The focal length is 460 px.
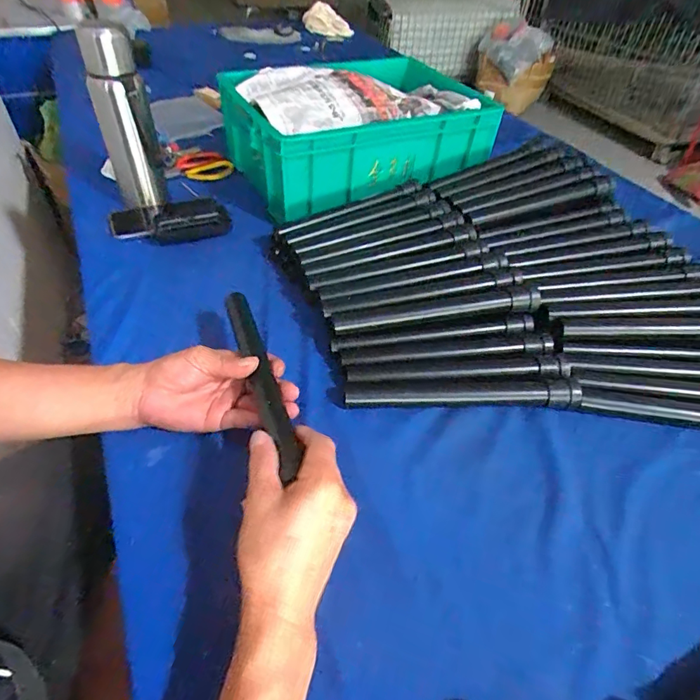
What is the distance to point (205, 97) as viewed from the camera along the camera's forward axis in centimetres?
100.3

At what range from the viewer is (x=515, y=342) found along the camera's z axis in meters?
0.54

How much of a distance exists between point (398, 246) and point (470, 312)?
0.470ft

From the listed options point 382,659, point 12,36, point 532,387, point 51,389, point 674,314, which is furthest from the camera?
point 12,36

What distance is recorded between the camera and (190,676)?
0.34m

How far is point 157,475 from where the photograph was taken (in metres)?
0.43

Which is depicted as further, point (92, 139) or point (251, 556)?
point (92, 139)

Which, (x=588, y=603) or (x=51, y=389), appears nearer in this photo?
(x=588, y=603)

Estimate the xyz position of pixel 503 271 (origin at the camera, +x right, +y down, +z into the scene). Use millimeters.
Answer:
(193, -100, 584)

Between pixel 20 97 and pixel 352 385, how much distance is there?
1423 millimetres

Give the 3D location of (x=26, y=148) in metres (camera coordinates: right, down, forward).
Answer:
(-0.895, -0.556, 1.280)

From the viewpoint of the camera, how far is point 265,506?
1.049ft

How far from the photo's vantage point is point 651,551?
0.40 metres

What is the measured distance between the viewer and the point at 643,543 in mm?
409

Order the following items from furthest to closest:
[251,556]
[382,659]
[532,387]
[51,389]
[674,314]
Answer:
[674,314] > [532,387] > [51,389] > [382,659] > [251,556]

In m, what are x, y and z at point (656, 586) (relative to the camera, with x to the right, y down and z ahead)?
(0.253, 0.195, 0.381)

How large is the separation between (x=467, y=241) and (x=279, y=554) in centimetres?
47.7

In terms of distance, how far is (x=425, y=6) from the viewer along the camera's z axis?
2.31 meters

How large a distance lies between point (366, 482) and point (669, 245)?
54.4cm

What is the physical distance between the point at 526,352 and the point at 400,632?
32.0 centimetres

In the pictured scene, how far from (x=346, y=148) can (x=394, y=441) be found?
0.43 m

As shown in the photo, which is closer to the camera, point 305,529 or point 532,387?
point 305,529

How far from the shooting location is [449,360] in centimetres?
51.9
